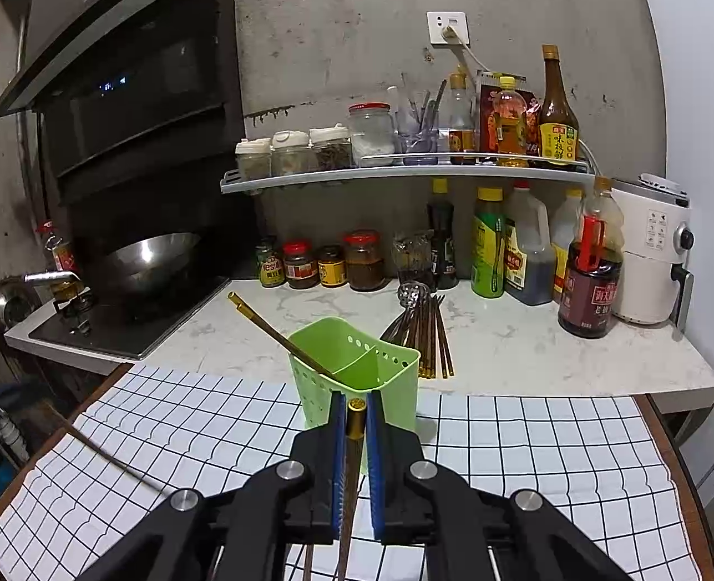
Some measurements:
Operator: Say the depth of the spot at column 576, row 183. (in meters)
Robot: 0.602 meters
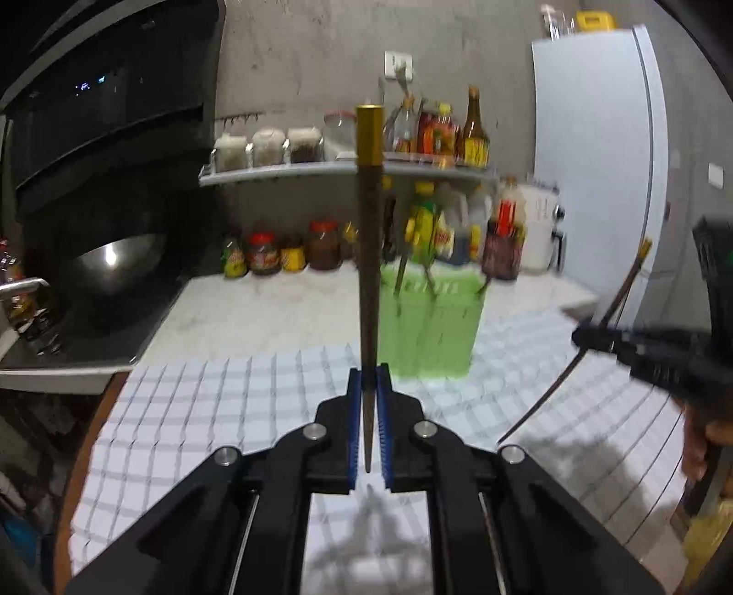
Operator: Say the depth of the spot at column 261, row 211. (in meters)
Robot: 0.710 meters
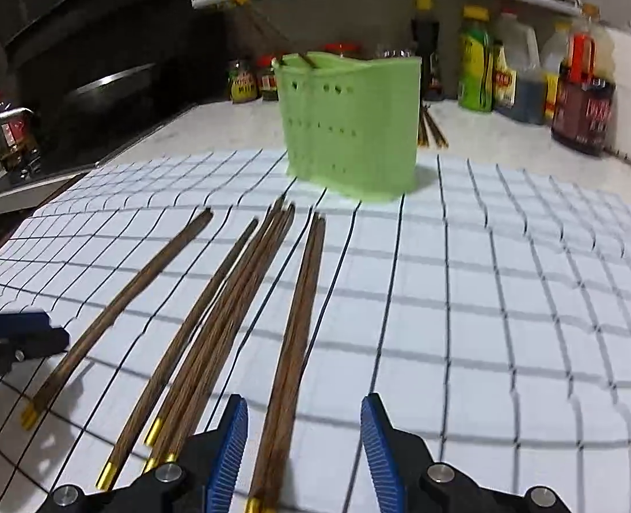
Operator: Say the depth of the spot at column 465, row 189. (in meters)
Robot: 0.355 meters
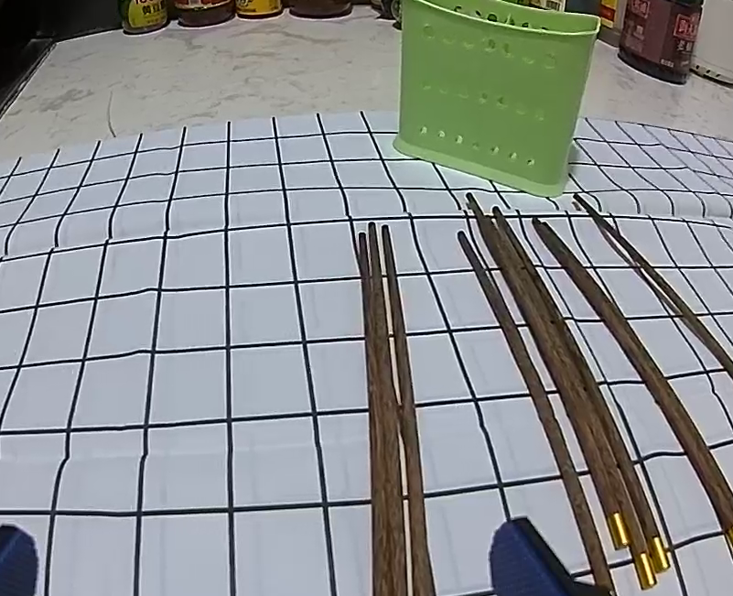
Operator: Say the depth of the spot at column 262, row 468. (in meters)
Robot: 0.235 meters
